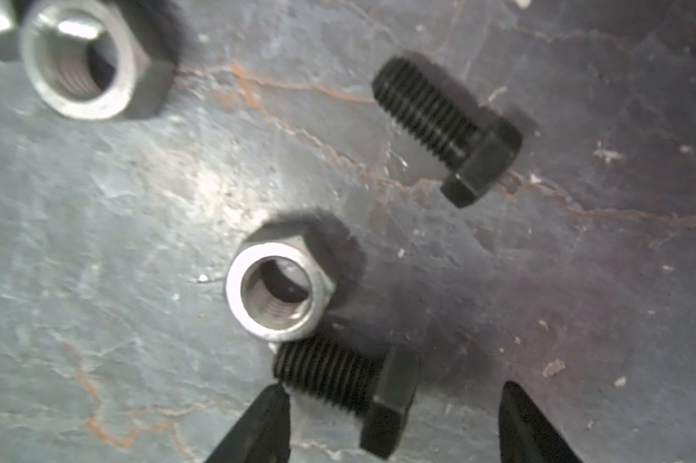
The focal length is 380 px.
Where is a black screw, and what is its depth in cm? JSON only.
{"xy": [476, 151], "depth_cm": 7.4}
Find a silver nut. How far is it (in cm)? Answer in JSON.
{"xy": [94, 52], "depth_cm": 8.7}
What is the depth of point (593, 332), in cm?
10.1
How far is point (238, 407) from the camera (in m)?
0.106
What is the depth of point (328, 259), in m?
0.093
